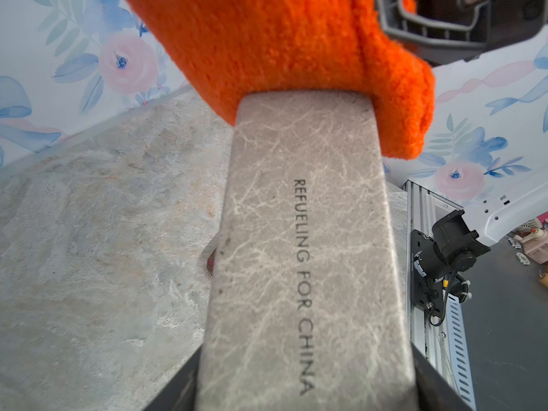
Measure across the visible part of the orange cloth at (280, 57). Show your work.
True size: about 12.1 cm
Edges: (150, 31), (434, 89)
Apparent size = sqrt((434 - 150)^2 + (89 - 31)^2) = 290 px
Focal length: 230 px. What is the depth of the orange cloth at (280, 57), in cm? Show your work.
Depth = focal length * true size / apparent size = 230 * 12.1 / 290 = 9.6 cm
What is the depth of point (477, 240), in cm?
40.5
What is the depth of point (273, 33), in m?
0.088
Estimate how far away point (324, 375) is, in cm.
6.7
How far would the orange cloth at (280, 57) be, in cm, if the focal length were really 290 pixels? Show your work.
Depth = focal length * true size / apparent size = 290 * 12.1 / 290 = 12.1 cm
